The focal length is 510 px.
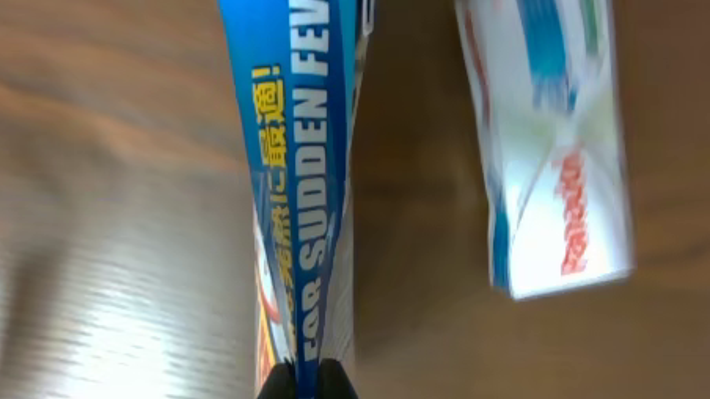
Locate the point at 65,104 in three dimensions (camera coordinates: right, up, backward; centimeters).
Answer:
(-12.4, 4.1, -20.7)

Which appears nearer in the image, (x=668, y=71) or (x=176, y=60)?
(x=176, y=60)

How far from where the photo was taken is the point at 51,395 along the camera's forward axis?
223 millimetres

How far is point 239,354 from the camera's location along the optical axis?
22.9 centimetres

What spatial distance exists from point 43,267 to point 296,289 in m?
0.18

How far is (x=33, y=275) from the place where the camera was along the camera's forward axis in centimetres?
21.5

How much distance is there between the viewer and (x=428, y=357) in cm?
23.8

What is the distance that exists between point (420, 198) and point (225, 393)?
12.7cm

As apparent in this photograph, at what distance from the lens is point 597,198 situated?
0.671 ft

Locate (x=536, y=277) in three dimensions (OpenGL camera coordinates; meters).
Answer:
(0.070, -0.031, -0.206)

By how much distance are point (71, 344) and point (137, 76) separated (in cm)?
12.6

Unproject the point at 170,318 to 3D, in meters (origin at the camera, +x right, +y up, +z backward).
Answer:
(-0.084, -0.054, -0.224)

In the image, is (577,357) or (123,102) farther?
(577,357)

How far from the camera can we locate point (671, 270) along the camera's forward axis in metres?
0.24

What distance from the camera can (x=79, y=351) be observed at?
22.2 centimetres

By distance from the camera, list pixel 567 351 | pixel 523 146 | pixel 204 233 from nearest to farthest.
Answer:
1. pixel 523 146
2. pixel 204 233
3. pixel 567 351

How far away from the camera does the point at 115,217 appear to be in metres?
0.21

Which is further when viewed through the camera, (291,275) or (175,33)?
(175,33)

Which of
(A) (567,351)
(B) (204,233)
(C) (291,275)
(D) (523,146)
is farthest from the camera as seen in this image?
(A) (567,351)

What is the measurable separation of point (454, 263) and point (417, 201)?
33 mm

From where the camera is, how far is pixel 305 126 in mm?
85

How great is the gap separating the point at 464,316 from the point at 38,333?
0.20 meters
